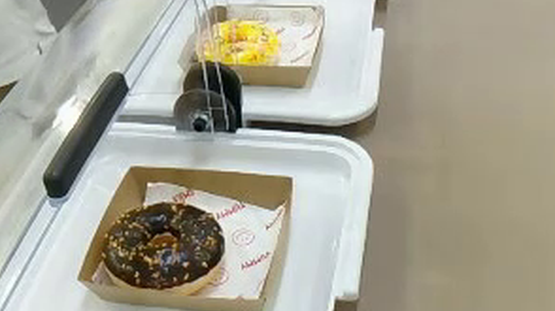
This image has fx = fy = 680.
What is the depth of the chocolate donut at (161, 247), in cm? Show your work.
Actual span ≈ 9.1 cm
Opposite edges: (107, 240), (223, 253)
Apparent span = sqrt((223 - 107)^2 + (253 - 240)^2) = 117 px
Depth = focal length * actual span / apparent span = 680 * 9.1 / 117 = 52.9 cm
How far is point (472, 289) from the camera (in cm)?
50.7
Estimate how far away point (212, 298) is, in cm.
46.9
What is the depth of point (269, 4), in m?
0.80
